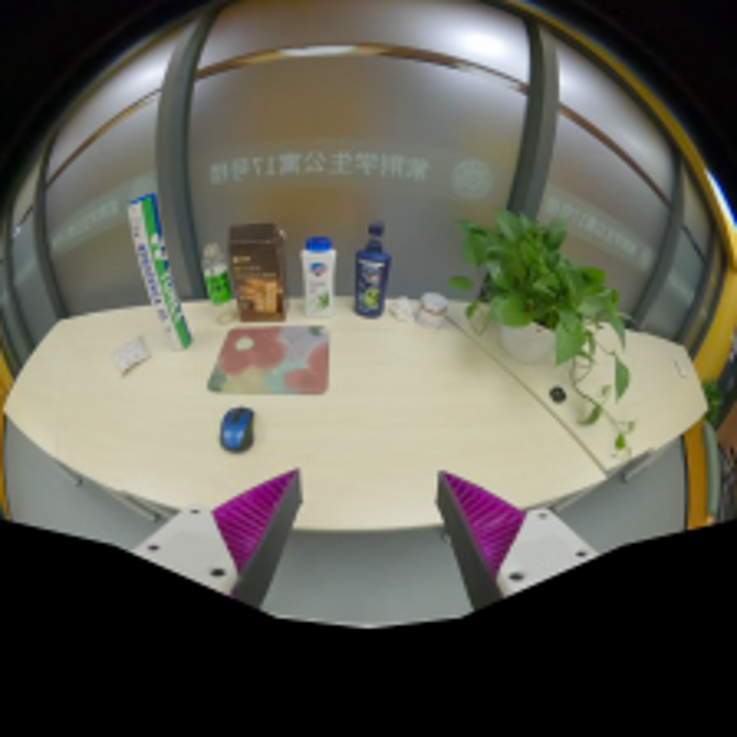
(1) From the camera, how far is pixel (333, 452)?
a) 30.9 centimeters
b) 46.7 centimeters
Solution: b
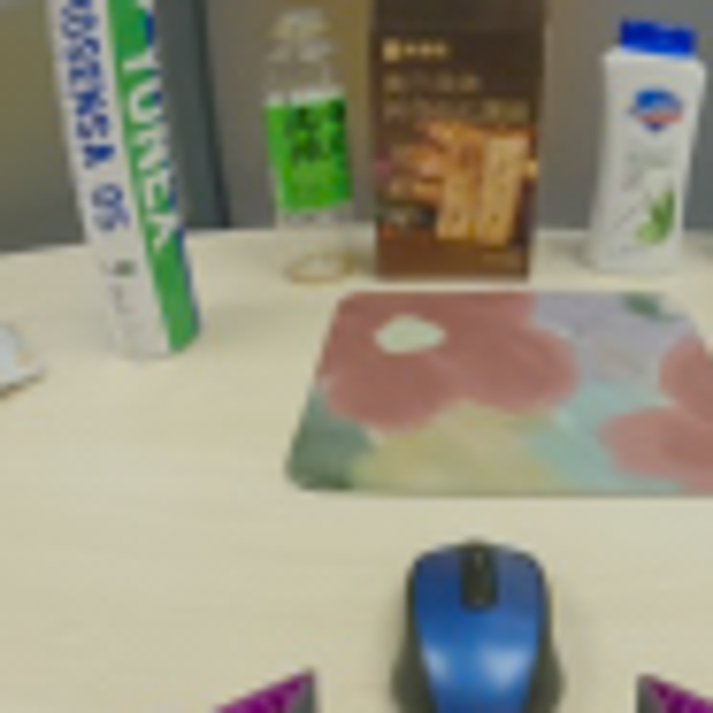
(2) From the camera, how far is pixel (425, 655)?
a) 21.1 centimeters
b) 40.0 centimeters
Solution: a
